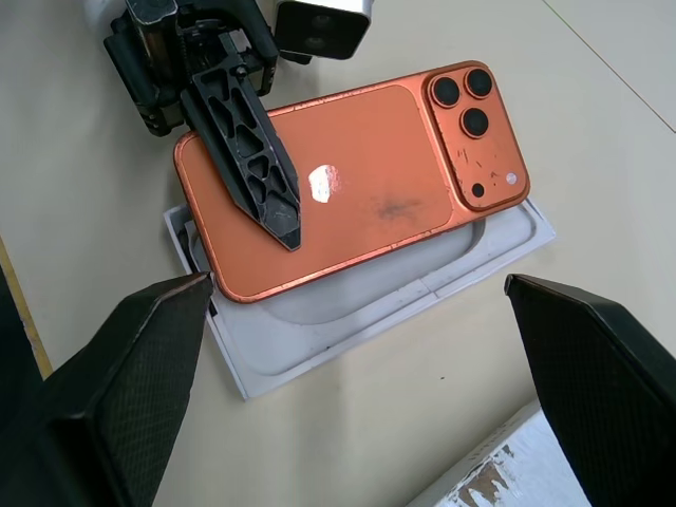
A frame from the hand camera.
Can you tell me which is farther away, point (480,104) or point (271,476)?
Point (480,104).
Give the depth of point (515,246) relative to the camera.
0.233 m.
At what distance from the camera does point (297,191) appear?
0.170 m.
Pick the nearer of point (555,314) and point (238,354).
Point (555,314).
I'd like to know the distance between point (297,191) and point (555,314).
0.112 m.
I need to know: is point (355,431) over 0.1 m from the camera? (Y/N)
Y.
